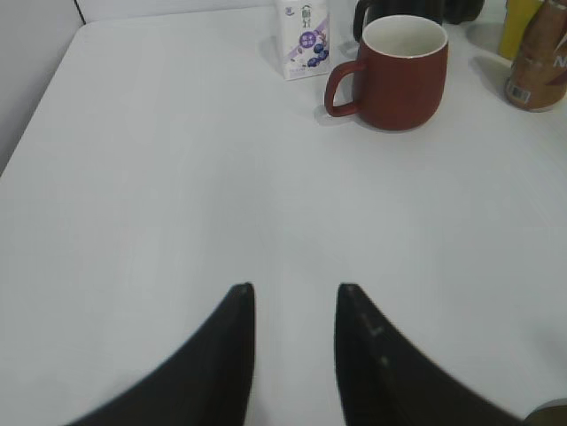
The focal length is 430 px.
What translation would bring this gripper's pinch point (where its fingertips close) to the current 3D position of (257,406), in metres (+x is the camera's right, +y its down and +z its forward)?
(-0.019, 0.097, 0.150)

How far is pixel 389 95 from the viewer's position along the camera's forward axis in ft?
1.332

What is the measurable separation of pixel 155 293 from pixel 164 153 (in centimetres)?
15.9

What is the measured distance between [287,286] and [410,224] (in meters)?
0.115

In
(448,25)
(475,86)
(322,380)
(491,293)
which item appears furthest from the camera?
(448,25)

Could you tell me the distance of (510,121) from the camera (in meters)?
0.437

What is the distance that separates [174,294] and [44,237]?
0.134 metres

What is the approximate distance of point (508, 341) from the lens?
289 mm

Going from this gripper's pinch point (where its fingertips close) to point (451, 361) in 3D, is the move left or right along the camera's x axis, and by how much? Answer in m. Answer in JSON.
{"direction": "right", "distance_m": 0.105}

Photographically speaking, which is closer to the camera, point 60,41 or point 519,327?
point 519,327

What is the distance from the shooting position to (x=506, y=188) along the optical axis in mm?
378

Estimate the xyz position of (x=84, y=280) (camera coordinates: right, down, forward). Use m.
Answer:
(-0.154, 0.064, 0.341)

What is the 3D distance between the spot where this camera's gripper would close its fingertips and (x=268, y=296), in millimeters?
205

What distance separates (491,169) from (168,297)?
29.8 centimetres

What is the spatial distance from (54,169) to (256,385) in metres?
0.296

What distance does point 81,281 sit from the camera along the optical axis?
13.37 inches

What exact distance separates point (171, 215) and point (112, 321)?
0.333 ft

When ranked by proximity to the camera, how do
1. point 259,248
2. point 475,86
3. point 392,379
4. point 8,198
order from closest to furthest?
1. point 392,379
2. point 259,248
3. point 8,198
4. point 475,86

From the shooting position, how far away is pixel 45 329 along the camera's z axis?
1.031 feet

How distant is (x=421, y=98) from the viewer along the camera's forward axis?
1.348 feet

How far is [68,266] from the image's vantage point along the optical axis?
1.148 ft

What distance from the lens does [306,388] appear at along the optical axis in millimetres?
276

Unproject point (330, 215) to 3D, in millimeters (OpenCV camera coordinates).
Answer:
(39, 15, 370)

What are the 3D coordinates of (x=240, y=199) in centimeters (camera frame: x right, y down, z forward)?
(-3.9, 0.1, 38.8)

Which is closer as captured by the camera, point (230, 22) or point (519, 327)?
point (519, 327)

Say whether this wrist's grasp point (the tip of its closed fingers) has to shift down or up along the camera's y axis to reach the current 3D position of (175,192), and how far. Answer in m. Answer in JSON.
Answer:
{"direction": "up", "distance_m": 0.037}

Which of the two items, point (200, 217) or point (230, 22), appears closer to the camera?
point (200, 217)
